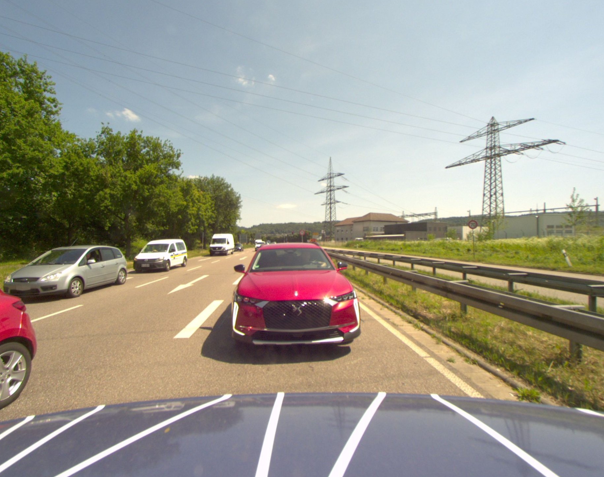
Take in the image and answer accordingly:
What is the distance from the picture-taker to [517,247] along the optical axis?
2764cm

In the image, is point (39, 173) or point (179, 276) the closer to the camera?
point (179, 276)

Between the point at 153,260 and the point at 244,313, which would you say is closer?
the point at 244,313

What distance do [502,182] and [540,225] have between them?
83.4 feet

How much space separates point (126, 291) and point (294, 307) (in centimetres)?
896

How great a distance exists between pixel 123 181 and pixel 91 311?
15.9m

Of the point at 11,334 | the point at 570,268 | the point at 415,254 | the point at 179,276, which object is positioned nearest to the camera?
the point at 11,334

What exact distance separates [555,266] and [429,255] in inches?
554

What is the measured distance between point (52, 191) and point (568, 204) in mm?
41352

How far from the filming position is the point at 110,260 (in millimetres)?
10814

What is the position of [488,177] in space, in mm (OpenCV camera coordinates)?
(33622, -11070, 57483)

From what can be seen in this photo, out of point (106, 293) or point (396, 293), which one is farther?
point (106, 293)

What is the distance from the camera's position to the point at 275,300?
3939 mm

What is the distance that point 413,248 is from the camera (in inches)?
1615

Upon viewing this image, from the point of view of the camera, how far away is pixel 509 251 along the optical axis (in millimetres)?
27096

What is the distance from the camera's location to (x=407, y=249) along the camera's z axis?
42.0 metres

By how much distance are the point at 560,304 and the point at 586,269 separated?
11.7m

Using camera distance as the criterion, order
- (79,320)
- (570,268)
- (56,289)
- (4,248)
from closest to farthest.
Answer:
(79,320)
(56,289)
(570,268)
(4,248)

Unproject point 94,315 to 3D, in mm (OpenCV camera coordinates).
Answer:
(-4987, 1847, 6768)

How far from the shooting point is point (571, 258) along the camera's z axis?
1957cm

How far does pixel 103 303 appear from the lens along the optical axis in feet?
27.2

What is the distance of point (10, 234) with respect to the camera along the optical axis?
76.4 feet

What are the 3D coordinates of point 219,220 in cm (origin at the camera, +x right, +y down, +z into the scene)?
(-1721, -360, 6055)
